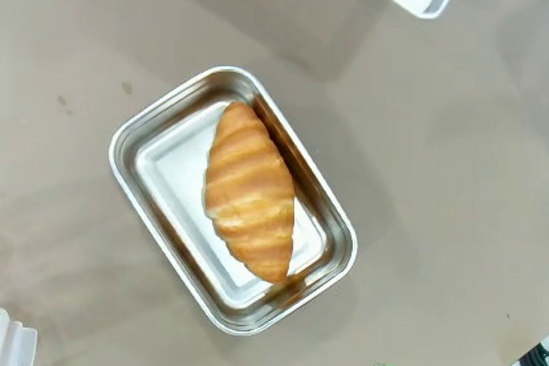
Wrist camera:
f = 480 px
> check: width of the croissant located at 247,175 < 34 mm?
No
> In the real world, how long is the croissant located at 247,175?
My estimate is 130 mm.
